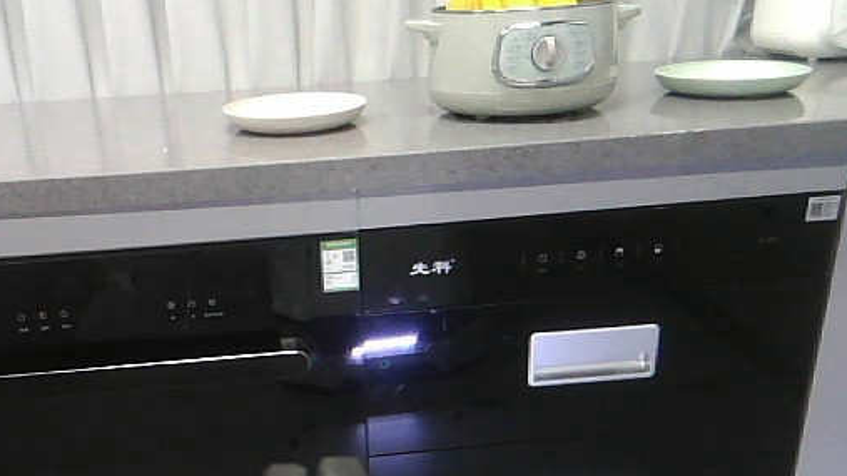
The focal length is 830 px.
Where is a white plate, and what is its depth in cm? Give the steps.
Location: (313, 119)
Opposite edges: (224, 112), (360, 112)
Size in pixels = 360 - 224 = 136 px
True size ≈ 18.6 cm
Depth = focal length · true size / size in pixels = 830 · 18.6 / 136 = 113.5 cm
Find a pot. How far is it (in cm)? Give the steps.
Location: (520, 60)
Opposite edges: (429, 65), (616, 52)
Size in pixels = √((616 - 429)² + (65 - 52)²) = 187 px
True size ≈ 22.9 cm
Depth = focal length · true size / size in pixels = 830 · 22.9 / 187 = 101.6 cm
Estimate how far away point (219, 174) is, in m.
0.927
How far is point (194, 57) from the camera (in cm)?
148.8
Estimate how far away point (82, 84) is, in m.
1.503
